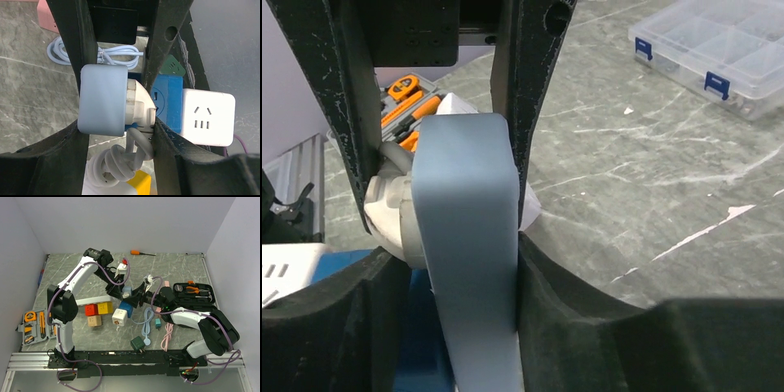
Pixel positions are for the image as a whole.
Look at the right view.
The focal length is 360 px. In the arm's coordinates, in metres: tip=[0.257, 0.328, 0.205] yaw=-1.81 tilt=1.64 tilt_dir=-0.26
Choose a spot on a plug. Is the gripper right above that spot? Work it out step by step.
Plug: pixel (391, 204)
Where the gripper would land: (460, 238)
Error right in the image ≈ -0.007 m
Error up in the image ≈ -0.014 m (measured parallel to the ground, though from here the point appears above the landing spot)
Image right, in the arm's axes = (cos(yaw), sin(yaw)) = (cos(-1.81), sin(-1.81)) = (-0.237, -0.972)
Image up, in the arm's axes = (-sin(yaw), cos(yaw)) = (0.972, -0.237)
Move = error right · image right + error up · image up = -0.007 · (-0.237, -0.972) + (-0.014) · (0.972, -0.237) = (-0.012, 0.010) m
New position = tip + move = (0.257, 0.328) + (-0.012, 0.010) = (0.245, 0.338) m
Distance to move = √((-0.012)² + 0.010²) = 0.016 m
Lined up (within 0.02 m)? 0.016 < 0.02, so yes
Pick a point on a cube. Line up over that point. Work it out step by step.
Cube: pixel (468, 228)
Where the gripper would land: (460, 238)
Error right in the image ≈ 0.020 m
Error up in the image ≈ -0.031 m (measured parallel to the ground, though from here the point appears above the landing spot)
Image right, in the arm's axes = (cos(yaw), sin(yaw)) = (cos(-1.81), sin(-1.81)) = (-0.237, -0.972)
Image up, in the arm's axes = (-sin(yaw), cos(yaw)) = (0.972, -0.237)
Move = error right · image right + error up · image up = 0.020 · (-0.237, -0.972) + (-0.031) · (0.972, -0.237) = (-0.035, -0.012) m
New position = tip + move = (0.257, 0.328) + (-0.035, -0.012) = (0.222, 0.316) m
Distance to move = √((-0.035)² + (-0.012)²) = 0.037 m
Lined up already (within 0.02 m)? 0.037 ≥ 0.02, so no
